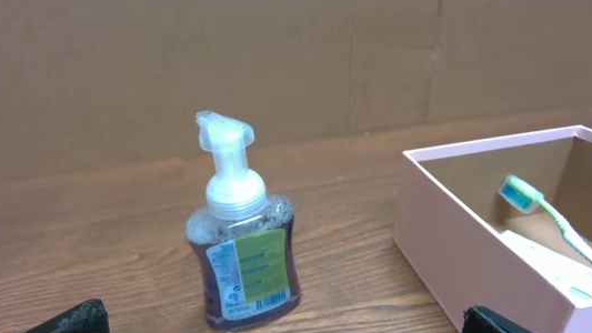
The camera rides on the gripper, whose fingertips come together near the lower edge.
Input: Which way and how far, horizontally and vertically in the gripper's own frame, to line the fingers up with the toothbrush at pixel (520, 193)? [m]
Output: Right: 0.226 m; down: 0.084 m.
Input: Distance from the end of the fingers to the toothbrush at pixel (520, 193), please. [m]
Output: 0.342 m.
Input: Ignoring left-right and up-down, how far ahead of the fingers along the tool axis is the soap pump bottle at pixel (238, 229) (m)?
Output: 0.144 m.
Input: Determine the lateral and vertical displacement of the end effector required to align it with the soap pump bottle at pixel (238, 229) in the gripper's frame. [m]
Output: Left: 0.034 m; down: 0.062 m.
